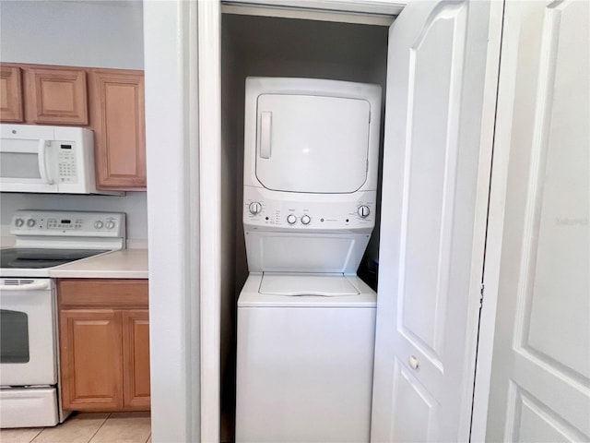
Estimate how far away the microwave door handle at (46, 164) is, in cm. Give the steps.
Edges: (42, 138), (47, 184)
True size ~ 28.2 cm
Size in pixels = sqrt((47 - 42)**2 + (184 - 138)**2) = 46 px
Focal length ~ 280 px
Depth = focal length * true size / size in pixels = 280 * 28.2 / 46 = 171.7 cm
